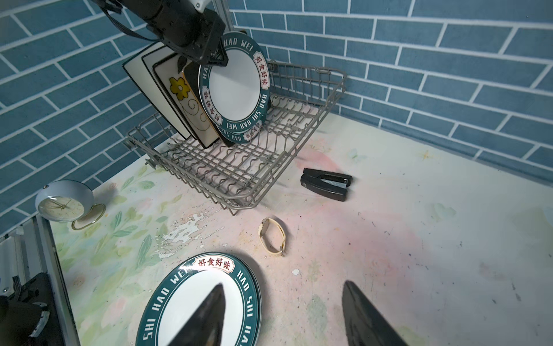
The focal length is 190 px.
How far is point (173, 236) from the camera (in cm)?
41.1
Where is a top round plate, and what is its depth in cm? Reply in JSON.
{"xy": [235, 85], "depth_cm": 42.0}
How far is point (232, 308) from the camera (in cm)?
30.3
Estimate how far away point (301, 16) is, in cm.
49.8
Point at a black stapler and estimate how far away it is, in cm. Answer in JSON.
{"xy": [329, 184], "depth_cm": 39.6}
